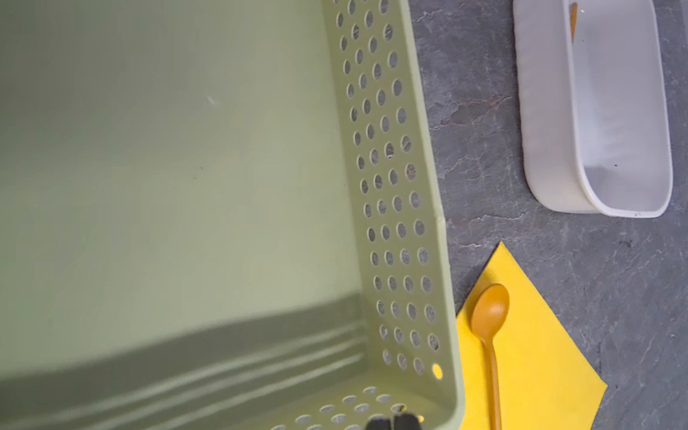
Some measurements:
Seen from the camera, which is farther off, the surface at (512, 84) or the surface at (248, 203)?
the surface at (512, 84)
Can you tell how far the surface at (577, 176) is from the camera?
approximately 30.8 cm
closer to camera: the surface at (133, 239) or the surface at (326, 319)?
the surface at (133, 239)
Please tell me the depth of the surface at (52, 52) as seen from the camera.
approximately 21.6 cm
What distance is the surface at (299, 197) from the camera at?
approximately 26.4 cm
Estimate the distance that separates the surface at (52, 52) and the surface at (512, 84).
approximately 34.9 cm
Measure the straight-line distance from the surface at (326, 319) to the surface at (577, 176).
approximately 22.4 cm
